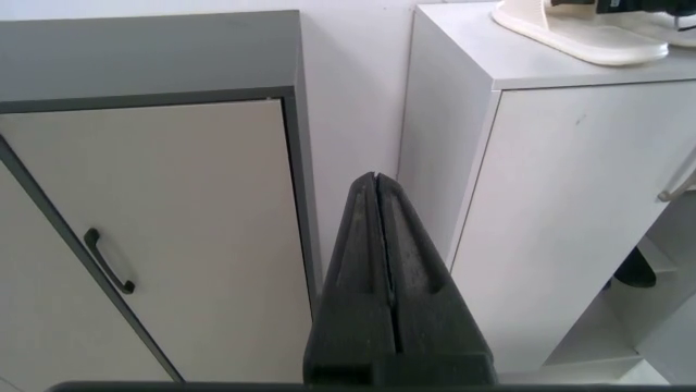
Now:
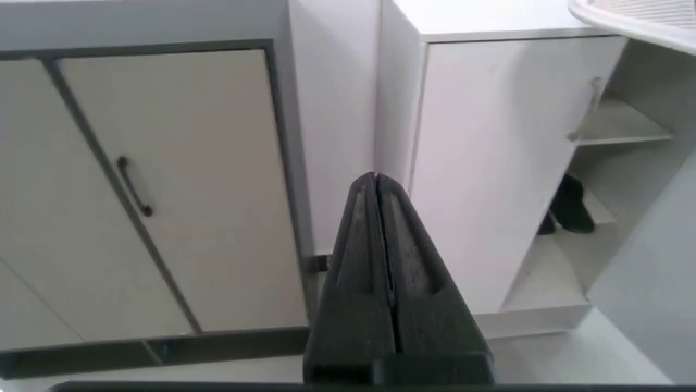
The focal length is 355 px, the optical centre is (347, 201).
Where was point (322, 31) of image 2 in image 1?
[340, 55]
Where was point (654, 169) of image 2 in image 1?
out of view
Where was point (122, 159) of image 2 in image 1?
[93, 231]
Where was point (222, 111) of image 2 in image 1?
[220, 174]
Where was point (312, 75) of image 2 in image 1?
[327, 106]
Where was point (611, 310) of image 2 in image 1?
[673, 372]
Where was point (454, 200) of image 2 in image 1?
[505, 266]
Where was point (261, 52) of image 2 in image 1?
[277, 103]
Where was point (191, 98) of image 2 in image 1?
[180, 159]
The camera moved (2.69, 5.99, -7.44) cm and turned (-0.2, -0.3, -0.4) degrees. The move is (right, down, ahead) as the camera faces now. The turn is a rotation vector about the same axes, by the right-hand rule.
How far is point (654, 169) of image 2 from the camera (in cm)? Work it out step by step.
Same point in image 1: out of view, so can't triangulate
Depth by eye: about 45.0 cm
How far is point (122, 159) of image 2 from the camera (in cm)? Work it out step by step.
Same point in image 1: (93, 231)
Lens distortion: small
With the camera's turn undone = (93, 231) rotated by (0.2, 0.3, 0.4) degrees = (96, 228)
Disparity in y = 228 - 159 = 69 px
Pixels from centre = 228 - 201 = 27 px
Depth = (focal length * move down - pixels from centre * move ahead) / disparity = (355 * 5.99 - 27 * (-7.44)) / 69 = (2126.45 - (-200.88)) / 69 = 2327.33 / 69 = 33.7 cm
